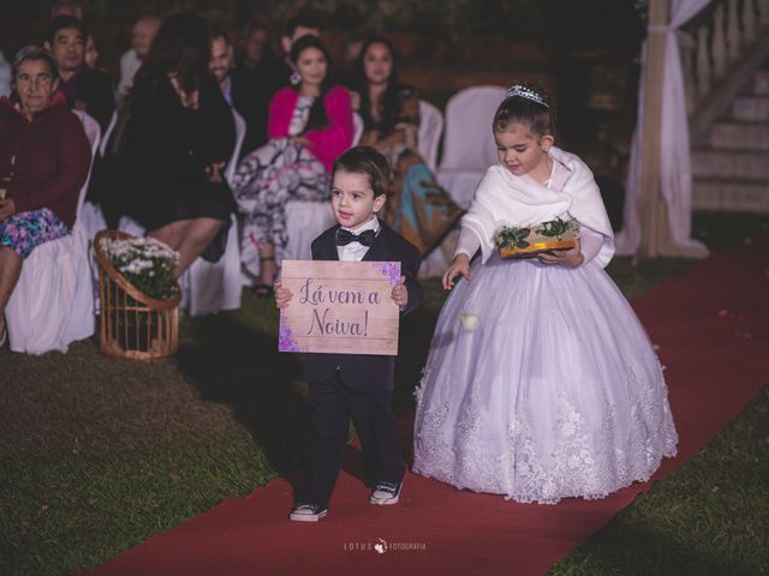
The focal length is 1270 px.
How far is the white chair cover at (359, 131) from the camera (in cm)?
873.4
